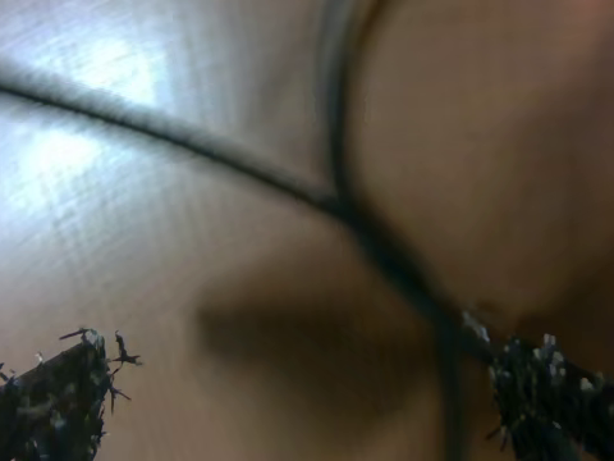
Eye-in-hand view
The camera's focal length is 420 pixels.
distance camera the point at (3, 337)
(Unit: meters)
0.126 m
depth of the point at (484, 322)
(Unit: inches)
4.5 in
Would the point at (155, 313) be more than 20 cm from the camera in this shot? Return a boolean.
False
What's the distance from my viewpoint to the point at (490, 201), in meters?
0.107 m
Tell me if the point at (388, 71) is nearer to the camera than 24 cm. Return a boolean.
True
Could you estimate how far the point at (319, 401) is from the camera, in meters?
0.125 m
